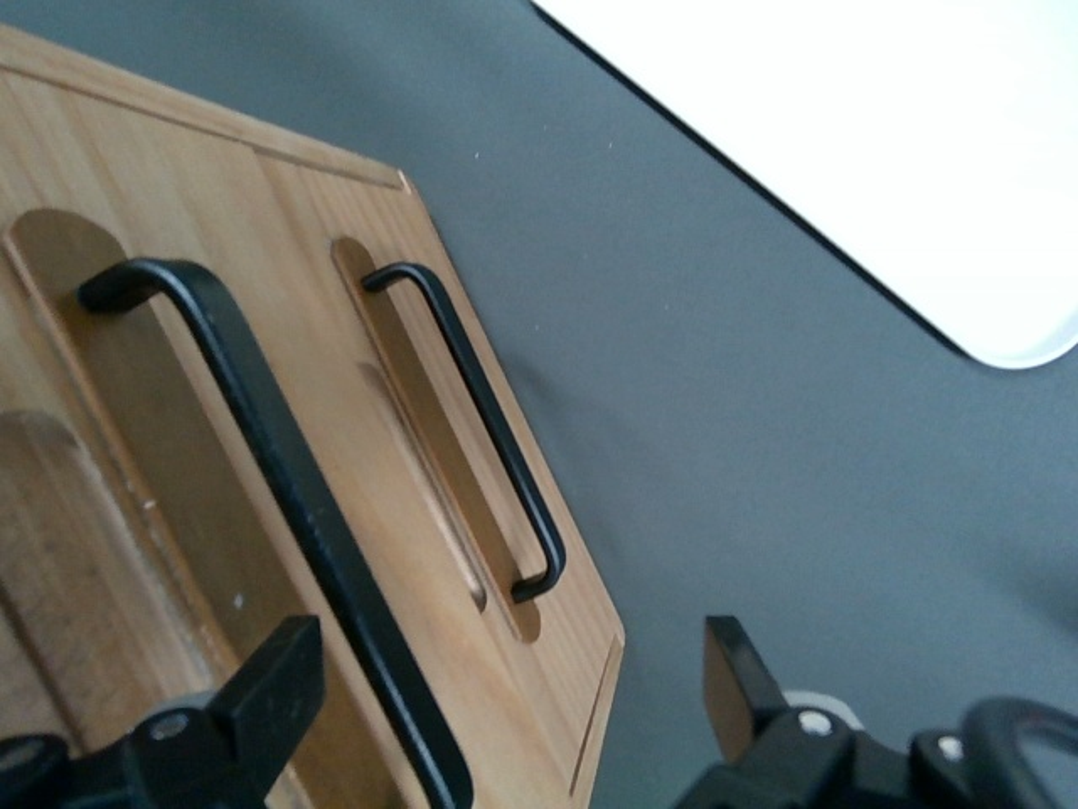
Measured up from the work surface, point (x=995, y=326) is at 0.0 centimetres.
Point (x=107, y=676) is 30.9 centimetres above the work surface.
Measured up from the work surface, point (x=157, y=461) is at 28.1 centimetres.
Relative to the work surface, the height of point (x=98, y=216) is 25.7 centimetres.
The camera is 40.3 centimetres above the work surface.
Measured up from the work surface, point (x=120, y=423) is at 28.5 centimetres.
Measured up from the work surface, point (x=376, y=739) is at 26.4 centimetres.
